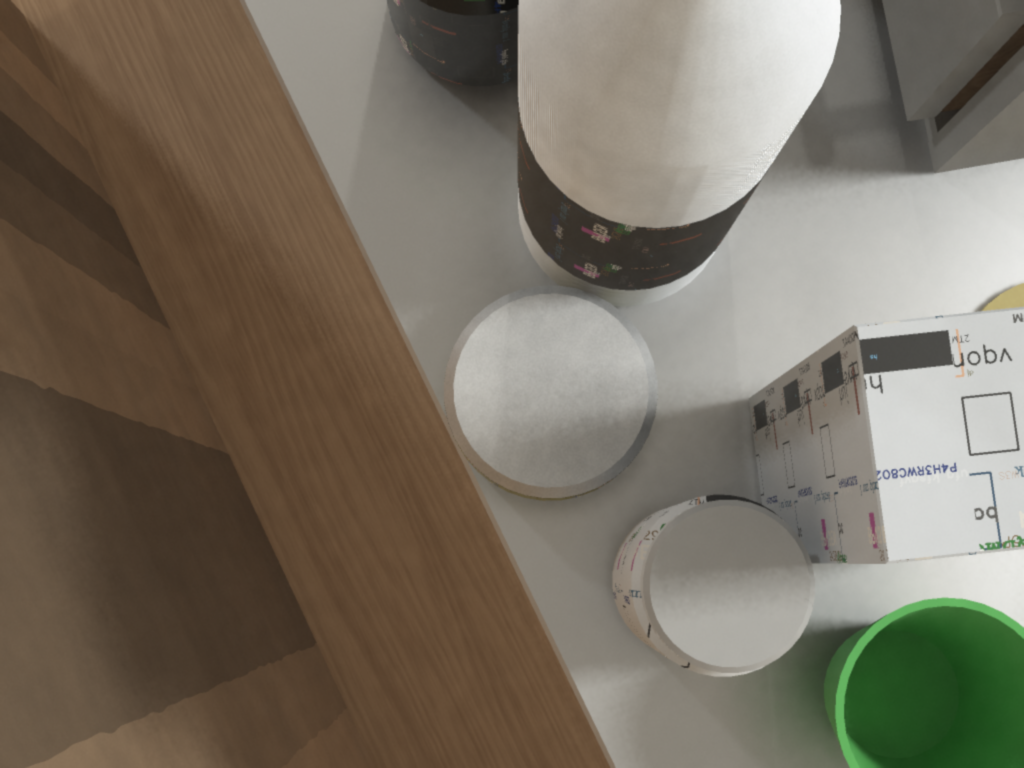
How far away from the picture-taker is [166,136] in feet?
4.788

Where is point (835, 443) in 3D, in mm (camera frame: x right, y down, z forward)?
(101, 19, 484)

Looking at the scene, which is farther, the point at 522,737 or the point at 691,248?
the point at 522,737

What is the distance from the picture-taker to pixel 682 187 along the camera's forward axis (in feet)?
1.448

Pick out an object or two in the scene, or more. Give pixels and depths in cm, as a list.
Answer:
- can (550, 392): 60.9 cm
- cup (930, 689): 62.6 cm

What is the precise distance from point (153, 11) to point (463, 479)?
1.758ft

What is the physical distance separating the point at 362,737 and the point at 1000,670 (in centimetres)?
89.7

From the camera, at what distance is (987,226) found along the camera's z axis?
0.651 m

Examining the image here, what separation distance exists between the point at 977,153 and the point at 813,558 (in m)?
0.197

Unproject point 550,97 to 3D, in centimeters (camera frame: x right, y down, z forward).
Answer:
(1.0, -7.8, 41.8)

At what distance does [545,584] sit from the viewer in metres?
0.635

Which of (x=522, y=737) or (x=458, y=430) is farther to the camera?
(x=522, y=737)

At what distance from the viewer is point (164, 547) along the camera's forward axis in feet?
3.198

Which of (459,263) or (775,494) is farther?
(459,263)

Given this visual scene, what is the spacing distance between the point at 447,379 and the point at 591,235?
0.368 ft

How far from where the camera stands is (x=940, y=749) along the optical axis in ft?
2.024

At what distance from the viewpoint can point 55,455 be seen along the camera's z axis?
82.2cm

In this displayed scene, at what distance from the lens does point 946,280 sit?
64.9cm
